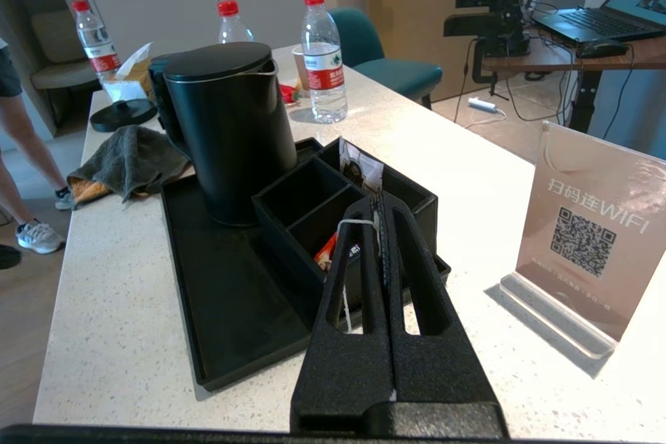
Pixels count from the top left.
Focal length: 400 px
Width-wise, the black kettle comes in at 15 cm.
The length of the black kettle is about 21 cm.
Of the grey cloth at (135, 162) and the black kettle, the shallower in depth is the black kettle.
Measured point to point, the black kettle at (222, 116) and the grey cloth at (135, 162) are 28 cm apart.
